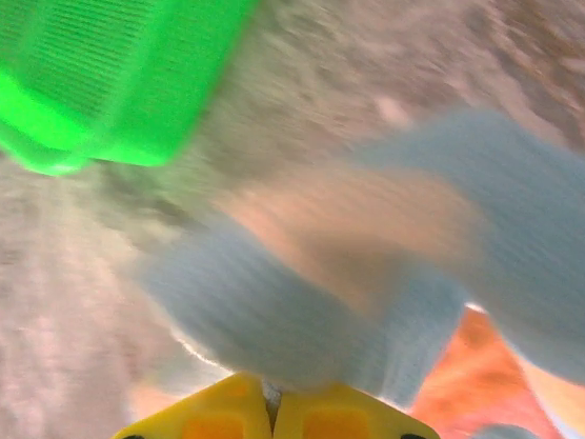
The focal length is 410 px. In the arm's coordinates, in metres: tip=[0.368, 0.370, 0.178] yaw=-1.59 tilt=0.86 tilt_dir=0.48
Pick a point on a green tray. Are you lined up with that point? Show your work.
Green tray: at (71, 73)
Spot straight below the gripper: (410, 366)
Error right in the picture ≈ -0.308 m
Error up in the picture ≈ 0.295 m
Picture right, in the arm's axes = (cos(yaw), sin(yaw)) = (cos(-1.59), sin(-1.59)) = (-0.019, -1.000)
Picture up, in the arm's axes = (-sin(yaw), cos(yaw)) = (1.000, -0.019)
Move = error right × picture right + error up × picture up = -0.308 × (-0.019, -1.000) + 0.295 × (1.000, -0.019) = (0.301, 0.302) m
Target = tip + move = (0.368, 0.370) + (0.301, 0.302) = (0.669, 0.672) m
Length of the move = √(0.301² + 0.302²) = 0.426 m
Lined up (within 0.02 m)? 0.426 ≥ 0.02, so no
